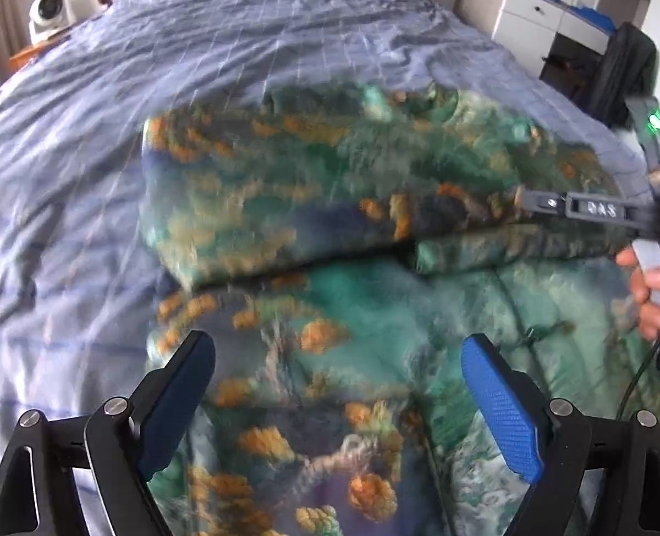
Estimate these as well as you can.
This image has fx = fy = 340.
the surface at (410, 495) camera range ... 6.3 inches
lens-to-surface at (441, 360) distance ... 8.3 inches
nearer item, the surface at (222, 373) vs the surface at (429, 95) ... the surface at (222, 373)
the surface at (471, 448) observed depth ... 7.0 inches
